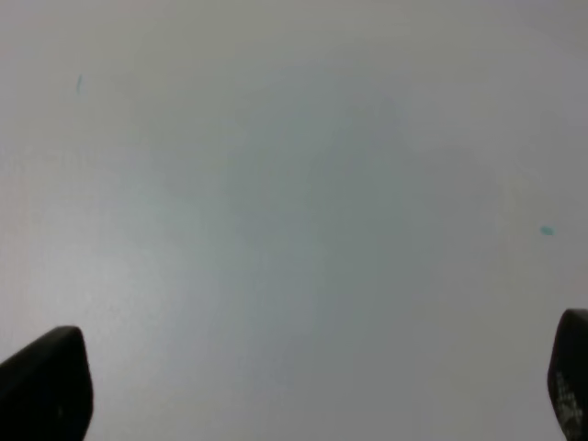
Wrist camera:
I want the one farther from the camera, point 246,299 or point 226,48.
Looking at point 246,299 and point 226,48, the one further back is point 226,48.
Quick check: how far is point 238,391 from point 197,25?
The distance separating point 238,391 and point 197,25 is roughly 12.0 in.
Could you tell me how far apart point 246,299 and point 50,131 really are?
The real-world distance between point 246,299 and point 50,131 is approximately 7.8 in.
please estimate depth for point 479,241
The distance between the lens and point 479,241 is 15.8 in.
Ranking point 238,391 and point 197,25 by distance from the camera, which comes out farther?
Seen from the camera, of point 238,391 and point 197,25 the further one is point 197,25.
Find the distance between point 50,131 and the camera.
Point 50,131 has a depth from the camera of 16.5 in.
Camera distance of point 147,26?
By my estimate, point 147,26 is 18.5 in from the camera.
